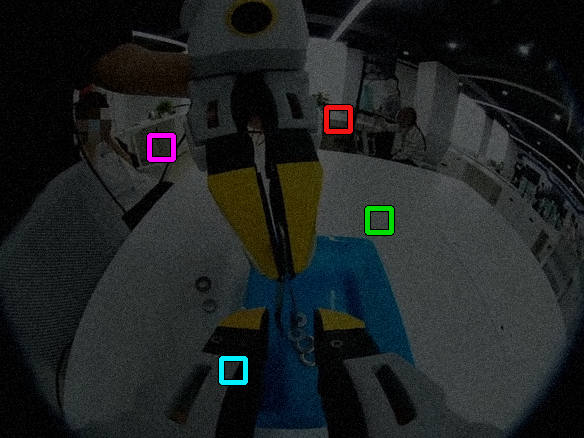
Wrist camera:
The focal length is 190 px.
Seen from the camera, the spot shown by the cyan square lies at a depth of 50 mm.
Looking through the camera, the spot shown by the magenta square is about 2670 mm away.
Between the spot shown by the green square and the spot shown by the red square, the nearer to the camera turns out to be the spot shown by the green square.
